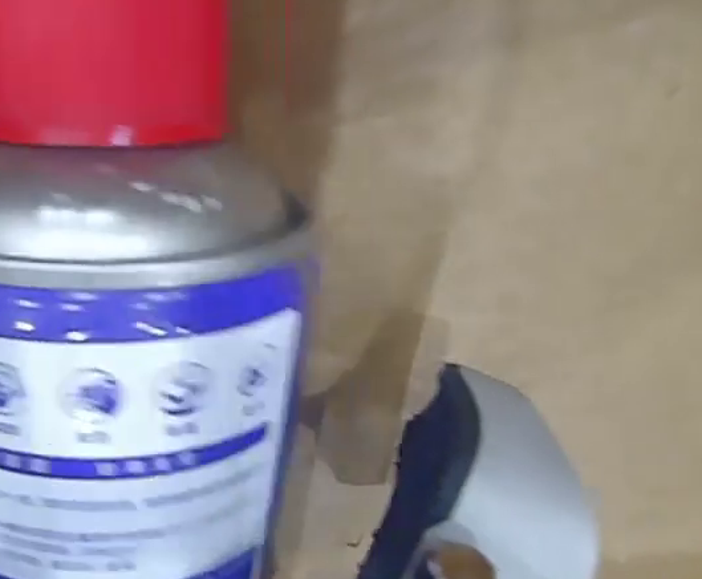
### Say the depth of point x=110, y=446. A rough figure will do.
~0.06 m

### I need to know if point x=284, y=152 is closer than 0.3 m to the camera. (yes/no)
Yes

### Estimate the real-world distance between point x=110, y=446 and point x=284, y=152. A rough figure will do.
~0.07 m

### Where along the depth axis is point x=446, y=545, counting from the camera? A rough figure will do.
~0.08 m

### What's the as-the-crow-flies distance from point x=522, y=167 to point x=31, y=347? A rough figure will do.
~0.09 m

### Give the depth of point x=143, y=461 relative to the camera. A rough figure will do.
~0.07 m

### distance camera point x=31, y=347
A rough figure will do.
~0.06 m

